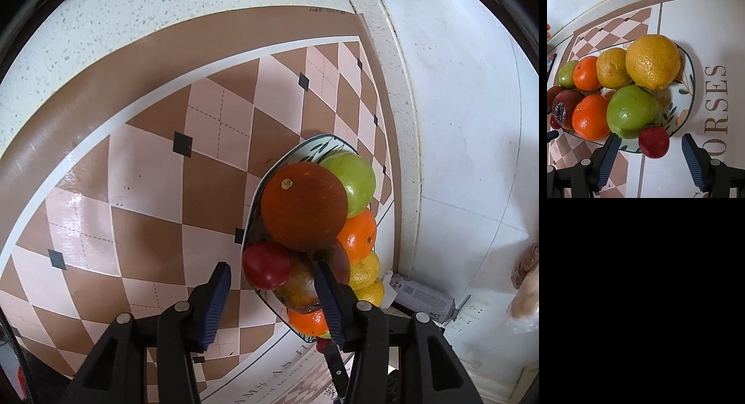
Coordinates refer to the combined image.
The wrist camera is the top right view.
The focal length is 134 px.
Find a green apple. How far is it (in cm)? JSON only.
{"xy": [632, 111], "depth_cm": 12.3}
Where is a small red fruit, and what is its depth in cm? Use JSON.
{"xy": [654, 142], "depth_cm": 10.8}
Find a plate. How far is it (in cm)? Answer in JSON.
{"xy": [688, 93], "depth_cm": 13.6}
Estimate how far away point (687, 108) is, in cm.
13.2
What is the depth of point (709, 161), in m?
0.074
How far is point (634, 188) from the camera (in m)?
0.156
